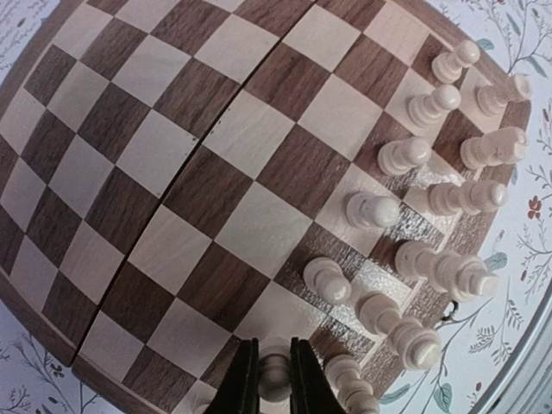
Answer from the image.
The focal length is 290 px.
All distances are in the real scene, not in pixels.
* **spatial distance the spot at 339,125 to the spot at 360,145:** 13 mm.
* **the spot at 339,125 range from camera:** 124 mm.
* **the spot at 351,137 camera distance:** 124 mm.
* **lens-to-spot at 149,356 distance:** 118 mm.
